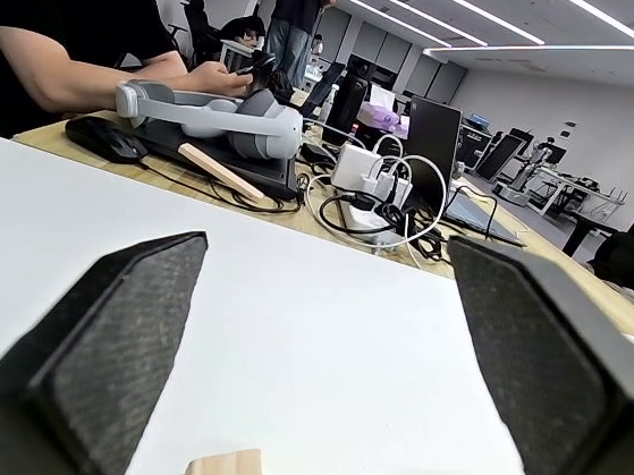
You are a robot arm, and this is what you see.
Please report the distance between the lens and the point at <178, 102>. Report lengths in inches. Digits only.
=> 23.9
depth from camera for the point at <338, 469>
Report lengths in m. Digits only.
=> 0.201
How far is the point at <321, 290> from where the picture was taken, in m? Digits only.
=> 0.352
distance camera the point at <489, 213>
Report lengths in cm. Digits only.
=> 99.1
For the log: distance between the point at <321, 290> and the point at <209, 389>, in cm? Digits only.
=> 15.9
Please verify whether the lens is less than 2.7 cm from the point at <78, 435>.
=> no
